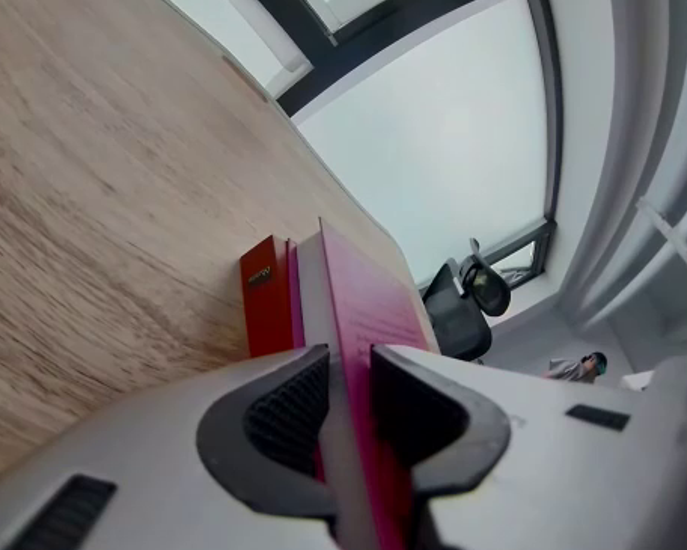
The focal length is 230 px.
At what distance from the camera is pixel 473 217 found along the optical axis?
1.293 metres

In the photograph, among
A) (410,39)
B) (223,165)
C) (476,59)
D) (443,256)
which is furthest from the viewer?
(443,256)

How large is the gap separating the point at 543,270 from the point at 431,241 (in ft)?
5.673

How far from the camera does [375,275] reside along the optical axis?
16.4 cm

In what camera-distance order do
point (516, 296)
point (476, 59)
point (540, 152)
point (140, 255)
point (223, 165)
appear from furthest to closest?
point (516, 296) → point (540, 152) → point (476, 59) → point (223, 165) → point (140, 255)

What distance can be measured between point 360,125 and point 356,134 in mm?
42

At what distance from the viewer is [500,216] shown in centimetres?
131.9

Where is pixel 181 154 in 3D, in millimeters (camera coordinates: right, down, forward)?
(-128, -89, 139)

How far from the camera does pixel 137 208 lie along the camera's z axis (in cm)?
10.1

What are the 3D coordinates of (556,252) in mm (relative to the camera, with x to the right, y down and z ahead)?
(1883, -124, 1565)

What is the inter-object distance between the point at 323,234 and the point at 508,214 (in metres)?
1.692

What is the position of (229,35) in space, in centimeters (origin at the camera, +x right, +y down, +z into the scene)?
(-36.8, -72.1, 42.4)

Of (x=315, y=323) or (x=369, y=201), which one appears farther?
(x=369, y=201)

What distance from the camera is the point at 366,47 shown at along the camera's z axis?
0.465 metres

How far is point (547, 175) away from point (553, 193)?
16.5 centimetres

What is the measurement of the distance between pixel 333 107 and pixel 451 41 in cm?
52.0

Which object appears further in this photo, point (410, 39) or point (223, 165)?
point (410, 39)

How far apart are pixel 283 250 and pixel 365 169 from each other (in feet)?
3.041

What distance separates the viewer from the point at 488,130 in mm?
815

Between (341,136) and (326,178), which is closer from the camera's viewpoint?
(326,178)

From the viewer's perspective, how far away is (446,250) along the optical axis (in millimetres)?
1528

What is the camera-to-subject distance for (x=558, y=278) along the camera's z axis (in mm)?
1747

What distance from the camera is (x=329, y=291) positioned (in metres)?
0.120
